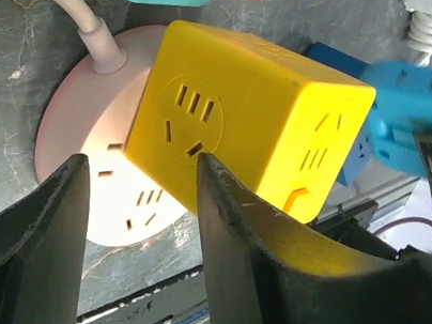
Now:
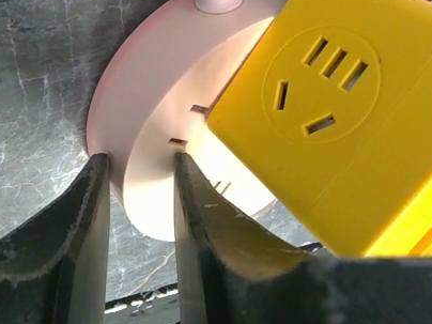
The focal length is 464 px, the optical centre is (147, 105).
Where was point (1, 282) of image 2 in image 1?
on the gripper
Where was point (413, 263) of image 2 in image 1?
on the gripper
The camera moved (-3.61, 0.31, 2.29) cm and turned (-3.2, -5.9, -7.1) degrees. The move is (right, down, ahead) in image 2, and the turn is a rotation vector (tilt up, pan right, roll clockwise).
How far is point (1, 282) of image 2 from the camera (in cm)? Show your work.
Same point in image 1: it moves with the camera, so can't triangulate
Estimated depth ≈ 4.2 cm
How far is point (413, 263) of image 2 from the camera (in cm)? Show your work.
Same point in image 1: it moves with the camera, so can't triangulate
Estimated depth ≈ 3.4 cm
